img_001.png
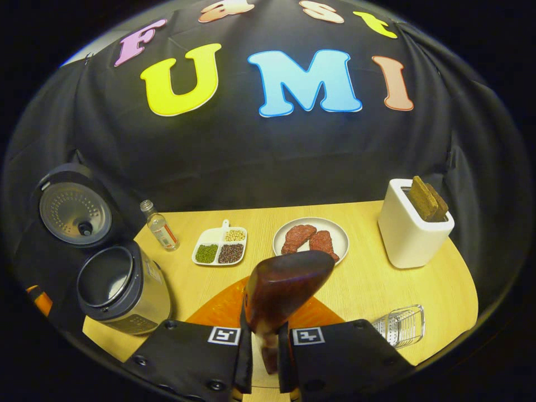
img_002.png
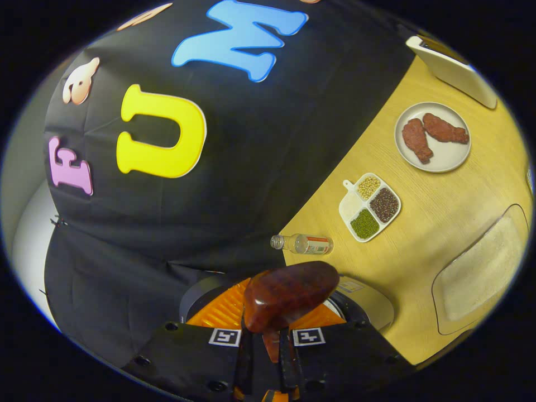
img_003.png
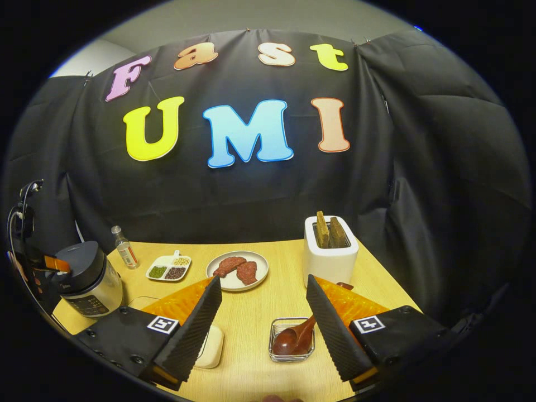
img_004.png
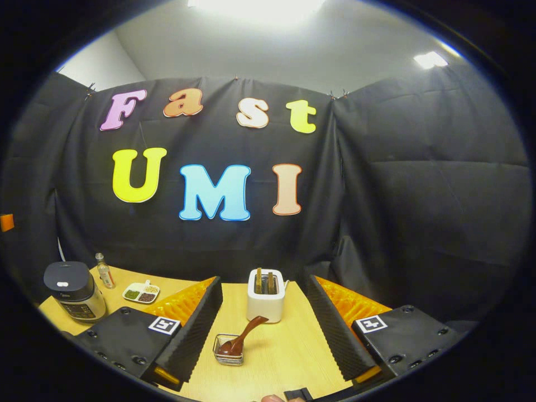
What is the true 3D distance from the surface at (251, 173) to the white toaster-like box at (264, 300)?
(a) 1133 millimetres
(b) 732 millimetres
(b)

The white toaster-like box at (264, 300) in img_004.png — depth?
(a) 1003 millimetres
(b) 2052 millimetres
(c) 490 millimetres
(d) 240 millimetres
(c)

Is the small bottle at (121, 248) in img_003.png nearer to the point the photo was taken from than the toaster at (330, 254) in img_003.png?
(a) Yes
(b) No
(b)

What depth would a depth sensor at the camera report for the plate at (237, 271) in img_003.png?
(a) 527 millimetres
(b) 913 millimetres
(a)

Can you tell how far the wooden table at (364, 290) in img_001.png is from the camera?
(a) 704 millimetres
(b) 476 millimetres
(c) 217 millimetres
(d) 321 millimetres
(d)

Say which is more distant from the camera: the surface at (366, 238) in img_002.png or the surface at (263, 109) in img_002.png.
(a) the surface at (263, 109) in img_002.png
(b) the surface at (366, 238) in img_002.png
(a)

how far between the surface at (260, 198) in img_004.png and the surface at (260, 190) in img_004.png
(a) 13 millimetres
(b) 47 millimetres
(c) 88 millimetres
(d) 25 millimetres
(b)

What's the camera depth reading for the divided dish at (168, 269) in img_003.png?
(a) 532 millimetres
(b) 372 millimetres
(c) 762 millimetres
(a)

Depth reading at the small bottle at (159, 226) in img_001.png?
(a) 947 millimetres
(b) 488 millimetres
(b)

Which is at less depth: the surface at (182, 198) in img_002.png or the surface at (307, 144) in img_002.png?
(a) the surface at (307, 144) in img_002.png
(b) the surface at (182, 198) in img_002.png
(a)

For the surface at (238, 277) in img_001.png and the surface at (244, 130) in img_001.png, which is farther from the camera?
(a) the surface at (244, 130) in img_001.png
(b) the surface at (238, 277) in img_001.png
(a)

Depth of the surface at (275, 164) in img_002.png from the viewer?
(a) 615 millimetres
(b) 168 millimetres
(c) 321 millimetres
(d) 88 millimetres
(a)

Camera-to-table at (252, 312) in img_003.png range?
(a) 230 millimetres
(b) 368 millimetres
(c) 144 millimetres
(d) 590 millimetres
(b)

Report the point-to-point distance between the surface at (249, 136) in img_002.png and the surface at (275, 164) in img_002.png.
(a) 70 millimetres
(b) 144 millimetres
(b)

